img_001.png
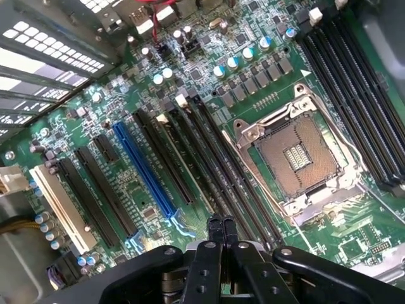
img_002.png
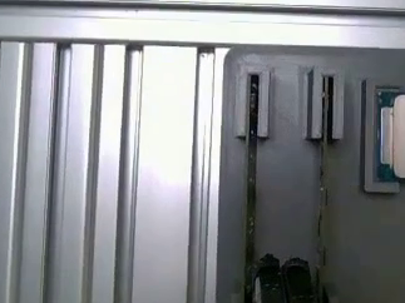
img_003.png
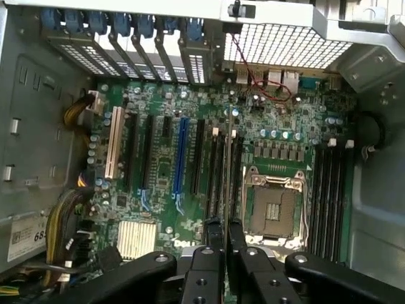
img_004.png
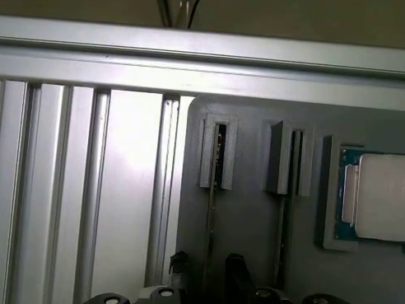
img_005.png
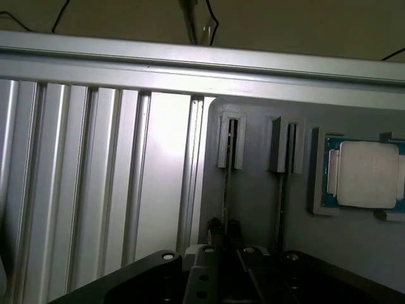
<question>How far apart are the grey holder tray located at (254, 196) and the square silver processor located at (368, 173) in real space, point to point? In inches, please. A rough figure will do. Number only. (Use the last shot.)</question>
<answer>3</answer>
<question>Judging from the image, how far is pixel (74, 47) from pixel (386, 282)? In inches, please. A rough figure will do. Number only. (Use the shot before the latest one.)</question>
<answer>8</answer>
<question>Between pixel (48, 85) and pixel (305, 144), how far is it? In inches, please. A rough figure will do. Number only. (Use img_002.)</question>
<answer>6</answer>
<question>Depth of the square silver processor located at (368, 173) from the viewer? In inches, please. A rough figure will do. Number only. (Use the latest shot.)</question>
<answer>6</answer>
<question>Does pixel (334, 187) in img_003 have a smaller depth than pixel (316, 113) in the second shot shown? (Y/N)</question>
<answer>N</answer>
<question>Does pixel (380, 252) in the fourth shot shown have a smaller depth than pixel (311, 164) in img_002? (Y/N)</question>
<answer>Y</answer>
